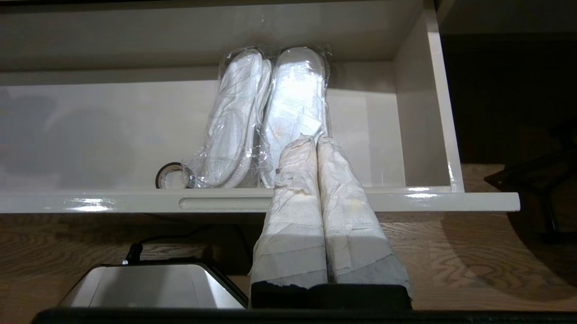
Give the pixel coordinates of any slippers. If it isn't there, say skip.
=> column 270, row 108
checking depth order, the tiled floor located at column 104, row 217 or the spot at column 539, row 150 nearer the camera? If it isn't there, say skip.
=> skip
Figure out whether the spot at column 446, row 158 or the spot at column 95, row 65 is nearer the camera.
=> Going with the spot at column 446, row 158.
